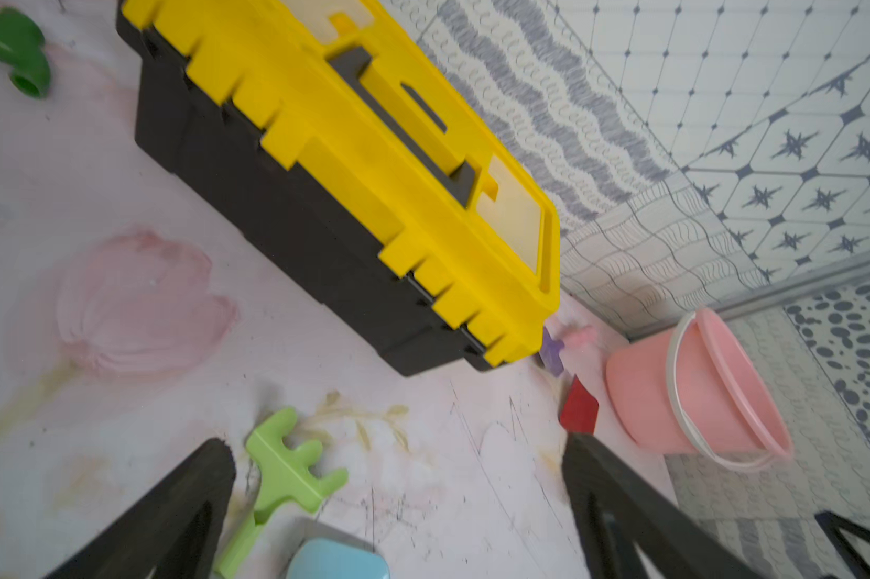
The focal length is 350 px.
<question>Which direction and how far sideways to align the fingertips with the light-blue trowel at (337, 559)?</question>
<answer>left: 4.2 cm</answer>
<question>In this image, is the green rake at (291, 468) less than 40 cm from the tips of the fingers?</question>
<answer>yes</answer>
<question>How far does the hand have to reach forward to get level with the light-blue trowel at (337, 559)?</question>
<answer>6.8 cm</answer>
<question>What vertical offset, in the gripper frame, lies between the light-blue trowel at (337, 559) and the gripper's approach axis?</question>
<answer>down: 20.0 cm</answer>
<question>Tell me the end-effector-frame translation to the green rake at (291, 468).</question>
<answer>left: 7.8 cm / down: 15.7 cm / forward: 10.2 cm</answer>
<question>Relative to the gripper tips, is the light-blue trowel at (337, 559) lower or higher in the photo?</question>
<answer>lower</answer>
